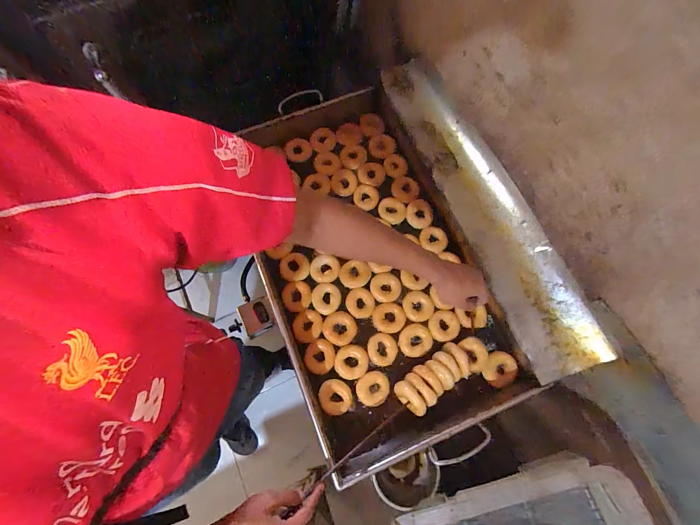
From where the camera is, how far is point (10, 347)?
0.577ft

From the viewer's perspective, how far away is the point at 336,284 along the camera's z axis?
759mm

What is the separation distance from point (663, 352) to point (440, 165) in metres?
0.543

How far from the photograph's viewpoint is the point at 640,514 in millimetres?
531

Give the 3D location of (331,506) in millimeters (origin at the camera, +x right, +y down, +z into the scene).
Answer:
(-72, 965, 1213)

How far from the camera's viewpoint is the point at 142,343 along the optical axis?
0.875ft

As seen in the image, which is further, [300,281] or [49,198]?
[300,281]

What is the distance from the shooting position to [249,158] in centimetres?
31.4

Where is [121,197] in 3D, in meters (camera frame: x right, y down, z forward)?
(-0.149, -0.042, 0.200)

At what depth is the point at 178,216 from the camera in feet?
0.815

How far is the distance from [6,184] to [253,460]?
57.86 inches

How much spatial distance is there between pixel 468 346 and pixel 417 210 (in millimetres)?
356

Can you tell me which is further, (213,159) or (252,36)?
(252,36)

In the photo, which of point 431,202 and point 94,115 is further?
point 431,202

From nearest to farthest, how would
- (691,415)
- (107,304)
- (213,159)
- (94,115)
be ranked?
(94,115) < (107,304) < (213,159) < (691,415)

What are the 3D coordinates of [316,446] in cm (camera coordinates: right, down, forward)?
(-14.8, 80.3, 133.9)

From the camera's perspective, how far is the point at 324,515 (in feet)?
3.930

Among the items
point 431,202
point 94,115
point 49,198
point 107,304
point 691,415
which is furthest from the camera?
point 431,202

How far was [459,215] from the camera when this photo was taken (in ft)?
2.410

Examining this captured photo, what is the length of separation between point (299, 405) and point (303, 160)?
42.18 inches

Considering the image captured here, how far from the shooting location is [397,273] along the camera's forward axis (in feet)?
2.493

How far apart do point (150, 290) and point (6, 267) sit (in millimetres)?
92

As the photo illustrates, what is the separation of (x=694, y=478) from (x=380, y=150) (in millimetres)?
897
